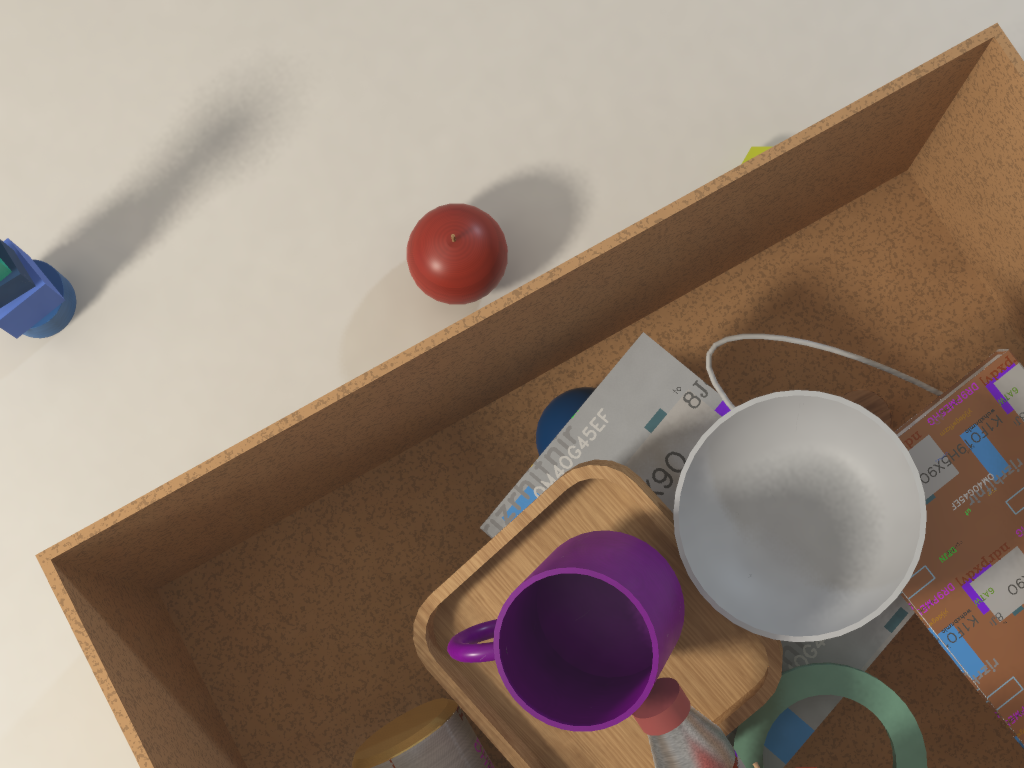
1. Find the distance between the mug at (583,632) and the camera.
~87 cm
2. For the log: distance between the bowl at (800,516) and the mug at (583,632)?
~14 cm
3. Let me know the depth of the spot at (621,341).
~105 cm
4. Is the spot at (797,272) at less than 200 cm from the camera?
yep
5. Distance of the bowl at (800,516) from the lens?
~87 cm
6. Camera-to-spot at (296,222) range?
~107 cm
